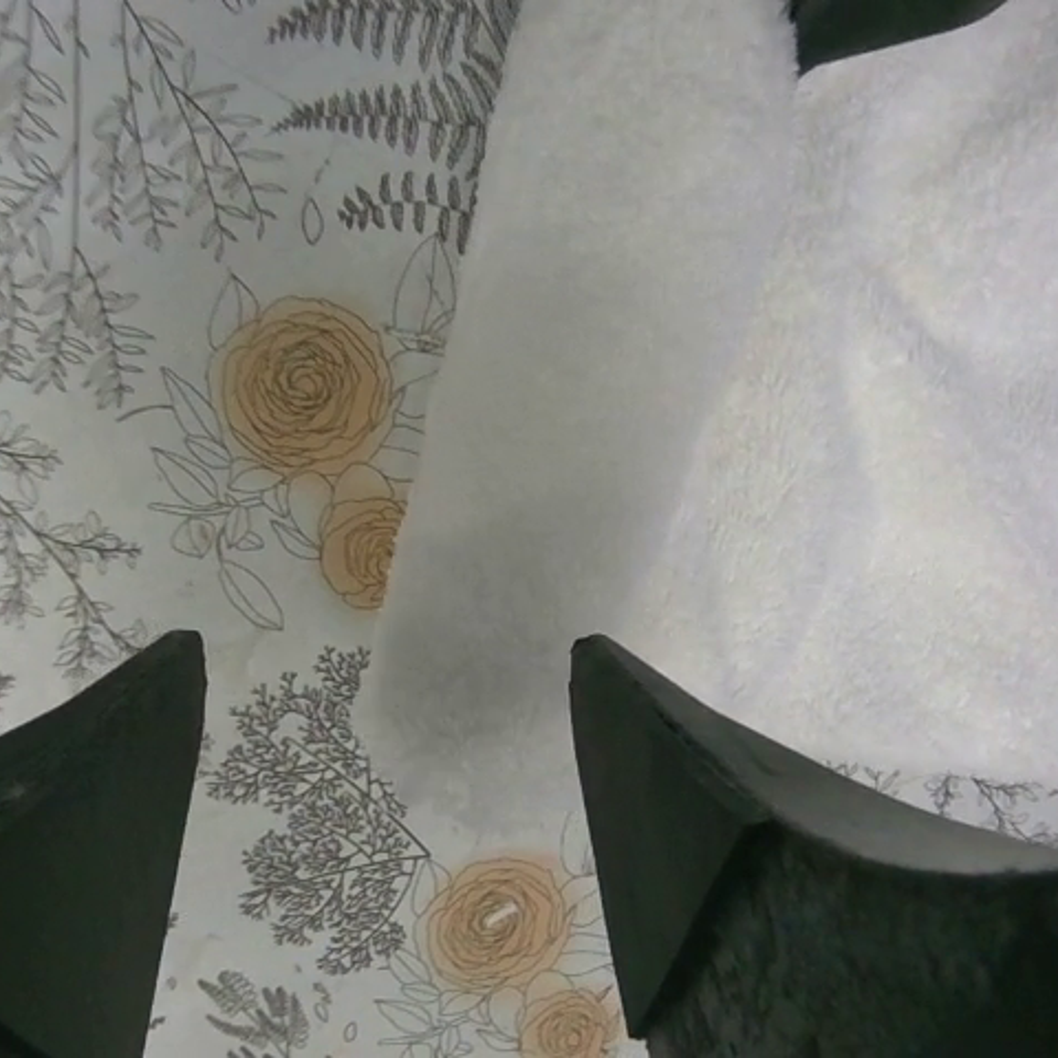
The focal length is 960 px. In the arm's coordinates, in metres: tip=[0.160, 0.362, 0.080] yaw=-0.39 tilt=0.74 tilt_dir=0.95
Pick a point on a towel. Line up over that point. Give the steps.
Towel: at (871, 439)
Going straight down, the gripper lands at: (322, 564)
Error right in the picture ~ 0.127 m
Error up in the picture ~ 0.028 m
Picture right, in the arm's axes = (cos(yaw), sin(yaw)) = (cos(-0.39), sin(-0.39)) = (0.925, -0.380)
Picture up, in the arm's axes = (-sin(yaw), cos(yaw)) = (0.380, 0.925)
Move = error right * picture right + error up * picture up = 0.127 * (0.925, -0.380) + 0.028 * (0.380, 0.925) = (0.128, -0.022) m
Target = tip + move = (0.160, 0.362) + (0.128, -0.022) = (0.288, 0.340) m
Length of the move = sqrt(0.128**2 + (-0.022)**2) = 0.130 m
Lined up before moving (within 0.02 m)? 0.130 >= 0.02, so no
